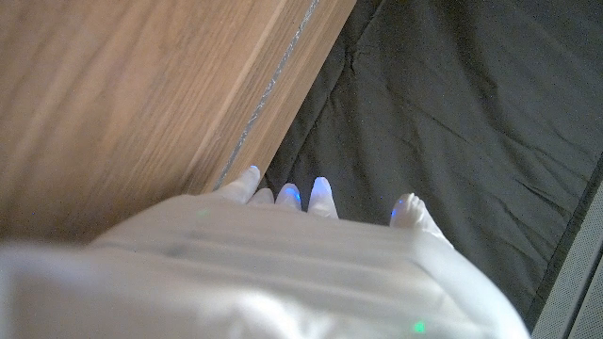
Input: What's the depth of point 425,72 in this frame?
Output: It's about 0.586 m away.
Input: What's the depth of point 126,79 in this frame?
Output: It's about 0.108 m away.
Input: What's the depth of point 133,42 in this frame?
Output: It's about 0.102 m away.
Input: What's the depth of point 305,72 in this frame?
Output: It's about 0.433 m away.
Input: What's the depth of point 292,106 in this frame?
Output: It's about 0.468 m away.
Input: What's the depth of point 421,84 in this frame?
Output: It's about 0.583 m away.
